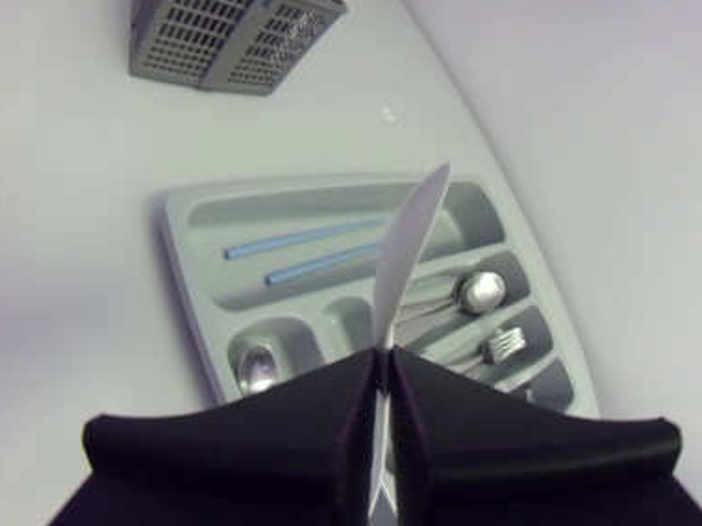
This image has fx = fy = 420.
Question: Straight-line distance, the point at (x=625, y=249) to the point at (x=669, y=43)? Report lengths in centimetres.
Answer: 34.4

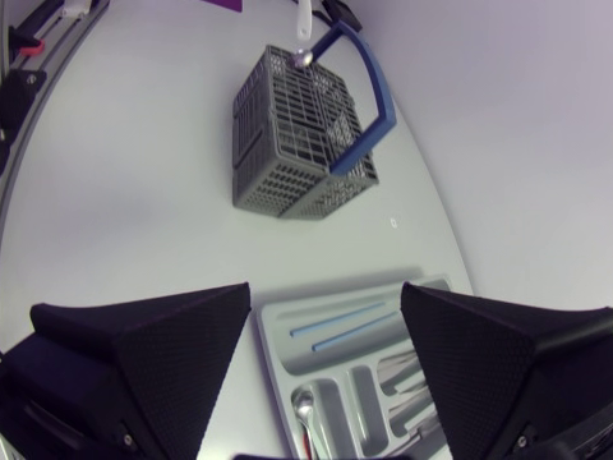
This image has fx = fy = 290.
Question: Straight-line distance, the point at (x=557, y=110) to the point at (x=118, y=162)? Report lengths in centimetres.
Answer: 86.6

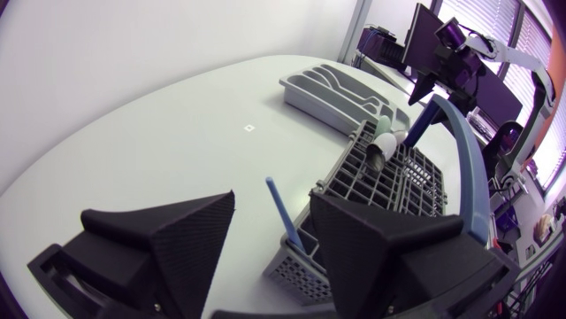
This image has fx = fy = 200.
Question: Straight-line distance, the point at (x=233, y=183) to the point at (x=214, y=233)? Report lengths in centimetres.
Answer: 21.3

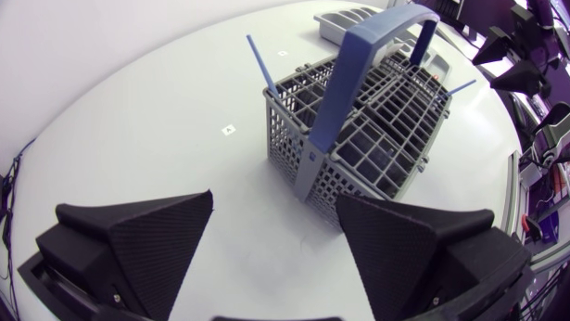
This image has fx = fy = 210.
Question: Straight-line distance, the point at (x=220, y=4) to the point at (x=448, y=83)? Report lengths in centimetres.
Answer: 70.4

